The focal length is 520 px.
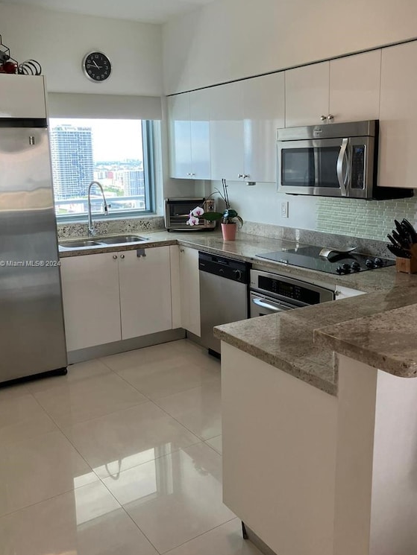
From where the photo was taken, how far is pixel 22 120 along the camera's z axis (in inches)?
135

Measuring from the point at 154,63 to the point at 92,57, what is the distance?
581mm

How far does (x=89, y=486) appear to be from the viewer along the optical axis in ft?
8.47

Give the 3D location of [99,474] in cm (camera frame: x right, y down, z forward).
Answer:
(-55, 100, 267)

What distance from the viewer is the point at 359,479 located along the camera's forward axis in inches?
54.4

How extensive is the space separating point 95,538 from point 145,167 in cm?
337

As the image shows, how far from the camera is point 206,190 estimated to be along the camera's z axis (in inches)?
189

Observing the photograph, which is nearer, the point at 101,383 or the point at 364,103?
the point at 364,103

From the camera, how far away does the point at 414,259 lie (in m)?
2.81

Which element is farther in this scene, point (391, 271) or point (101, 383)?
point (101, 383)

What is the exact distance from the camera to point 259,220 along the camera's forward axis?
14.0ft

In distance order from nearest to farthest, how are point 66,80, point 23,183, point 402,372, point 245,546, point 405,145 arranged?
point 402,372 < point 245,546 < point 405,145 < point 23,183 < point 66,80

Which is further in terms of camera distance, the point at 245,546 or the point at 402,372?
the point at 245,546

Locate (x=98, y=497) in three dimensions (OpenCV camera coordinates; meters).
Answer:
(-0.52, 1.04, 2.50)

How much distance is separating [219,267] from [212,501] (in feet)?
5.77

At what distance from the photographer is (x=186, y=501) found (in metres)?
2.45

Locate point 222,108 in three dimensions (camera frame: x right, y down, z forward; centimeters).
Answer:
(11, -128, 392)

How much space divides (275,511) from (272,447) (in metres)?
0.24

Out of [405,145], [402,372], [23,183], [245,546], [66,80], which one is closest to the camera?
[402,372]

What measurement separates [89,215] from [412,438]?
11.3 ft

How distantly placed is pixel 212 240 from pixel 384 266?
1.52 m

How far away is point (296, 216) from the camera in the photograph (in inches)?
154

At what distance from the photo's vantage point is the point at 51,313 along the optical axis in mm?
3731
